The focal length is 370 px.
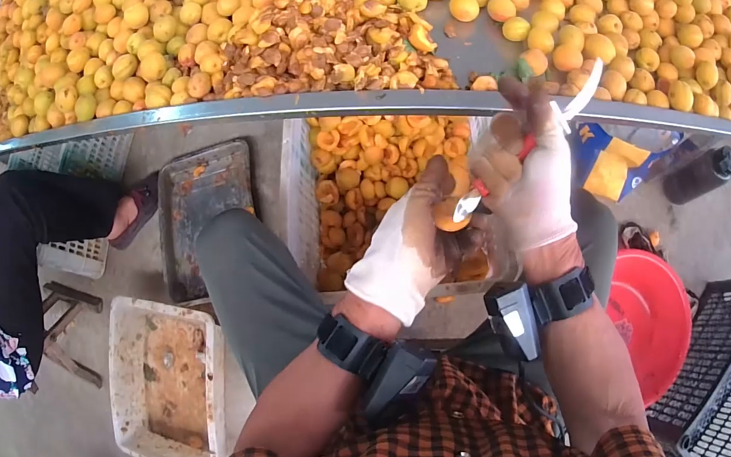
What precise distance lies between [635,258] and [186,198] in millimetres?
1153

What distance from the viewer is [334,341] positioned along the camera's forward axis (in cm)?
28.4

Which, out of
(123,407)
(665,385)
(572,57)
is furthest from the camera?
(123,407)

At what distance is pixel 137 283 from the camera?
88.6 cm

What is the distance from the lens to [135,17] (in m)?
0.478

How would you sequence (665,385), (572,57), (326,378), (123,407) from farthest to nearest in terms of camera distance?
(123,407), (665,385), (572,57), (326,378)

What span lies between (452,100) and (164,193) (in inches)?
32.76

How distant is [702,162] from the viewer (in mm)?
630

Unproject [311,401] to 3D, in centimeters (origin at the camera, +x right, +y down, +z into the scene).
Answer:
(-4.5, 13.6, 26.9)

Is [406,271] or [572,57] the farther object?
[572,57]

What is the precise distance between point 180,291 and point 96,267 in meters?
0.329

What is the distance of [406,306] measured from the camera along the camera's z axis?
0.961 feet

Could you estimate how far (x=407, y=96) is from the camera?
403 millimetres

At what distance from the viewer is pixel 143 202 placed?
883 millimetres

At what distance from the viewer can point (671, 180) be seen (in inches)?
29.60

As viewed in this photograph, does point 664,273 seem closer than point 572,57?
No

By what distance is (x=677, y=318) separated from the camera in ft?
2.122

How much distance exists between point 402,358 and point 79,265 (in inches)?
39.13

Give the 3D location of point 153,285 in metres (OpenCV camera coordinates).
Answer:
(-0.572, 0.160, 0.875)

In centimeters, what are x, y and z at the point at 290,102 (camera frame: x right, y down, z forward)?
(-9.1, -14.7, 42.0)

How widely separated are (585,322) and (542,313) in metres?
0.038

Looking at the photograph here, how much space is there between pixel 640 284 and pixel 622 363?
664 millimetres

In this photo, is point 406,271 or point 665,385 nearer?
point 406,271
